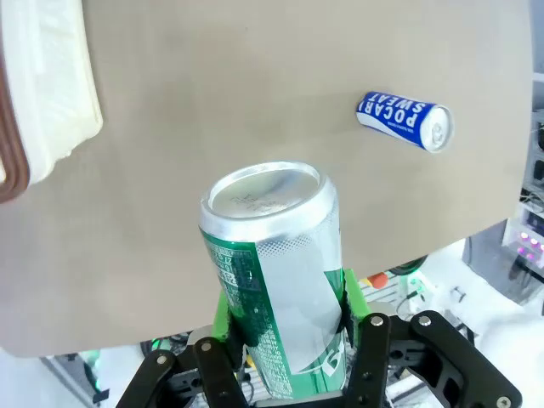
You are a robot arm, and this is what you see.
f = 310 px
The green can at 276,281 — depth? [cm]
About 10.1 cm

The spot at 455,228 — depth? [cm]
About 54.3 cm

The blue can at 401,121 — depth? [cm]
About 30.1 cm

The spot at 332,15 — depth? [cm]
About 32.6 cm

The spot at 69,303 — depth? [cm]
About 38.8 cm

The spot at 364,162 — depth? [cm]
About 42.4 cm

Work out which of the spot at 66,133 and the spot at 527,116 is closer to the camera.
The spot at 66,133

